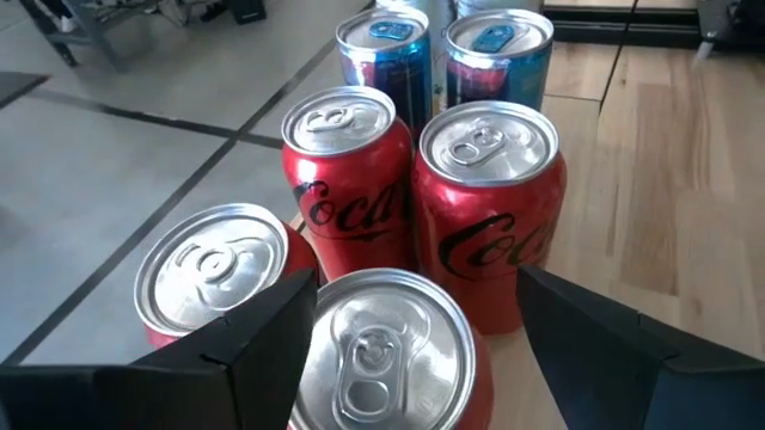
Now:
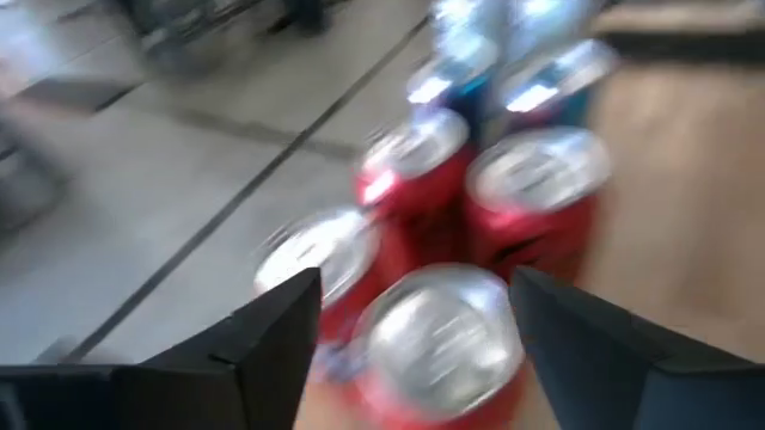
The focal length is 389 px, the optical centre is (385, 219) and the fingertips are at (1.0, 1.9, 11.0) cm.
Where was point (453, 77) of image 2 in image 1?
[393, 36]
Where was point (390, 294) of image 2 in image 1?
[323, 295]
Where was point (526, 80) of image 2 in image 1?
[471, 40]
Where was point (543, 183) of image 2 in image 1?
[503, 151]
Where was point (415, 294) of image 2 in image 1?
[353, 295]
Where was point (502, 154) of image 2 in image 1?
[454, 120]
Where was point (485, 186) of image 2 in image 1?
[440, 157]
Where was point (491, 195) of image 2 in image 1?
[448, 167]
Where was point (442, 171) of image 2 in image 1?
[386, 142]
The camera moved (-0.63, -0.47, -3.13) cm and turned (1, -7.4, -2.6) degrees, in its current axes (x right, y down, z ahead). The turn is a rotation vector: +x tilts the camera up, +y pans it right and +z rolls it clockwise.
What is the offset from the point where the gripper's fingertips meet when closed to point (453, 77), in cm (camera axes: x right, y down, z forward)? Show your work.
Same point in image 1: (393, 36)
Lens distortion: small
Without the rotation = (393, 36) rotated by (-1, 7.4, 2.6) degrees = (452, 44)
Parallax in y = 44 - 77 = -33 px
Pixels from centre = 44 - 219 = -175 px
Depth = (focal length · move down - pixels from centre · move ahead) / parallax = (389 · (-0.47) - (-175) · (-3.13)) / (-33) = (-182.83 - 547.75) / (-33) = -730.58 / (-33) = 22.1 cm
Right of the camera = (x - centre x) · depth / focal length = (453 - 385) · 22.1 / 389 = 3.9 cm
Down from the camera = (y - centre y) · depth / focal length = (77 - 219) · 22.1 / 389 = -8.1 cm
Offset = (right, down, depth) - fingertips = (3.9, -8.1, 22.1) - (1.0, 1.9, 11.0) = (2.9, -10.0, 11.1) cm
Between the fingers? no
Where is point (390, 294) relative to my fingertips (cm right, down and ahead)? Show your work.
Same point in image 1: (323, 295)
Lens distortion: small
Without the rotation = (323, 295) rotated by (-1, 7.4, 2.6) degrees = (370, 299)
Parallax in x = 370 - 390 = -20 px
Pixels from centre = 370 - 385 = -15 px
Depth = (focal length · move right - pixels from centre · move ahead) / parallax = (389 · (-0.63) - (-15) · (-3.13)) / (-20) = (-245.07 - 46.95) / (-20) = -292.02 / (-20) = 14.6 cm
Right of the camera = (x - centre x) · depth / focal length = (390 - 385) · 14.6 / 389 = 0.2 cm
Down from the camera = (y - centre y) · depth / focal length = (294 - 219) · 14.6 / 389 = 2.8 cm
Offset = (right, down, depth) - fingertips = (0.2, 2.8, 14.6) - (1.0, 1.9, 11.0) = (-0.8, 0.9, 3.6) cm
Between the fingers? no
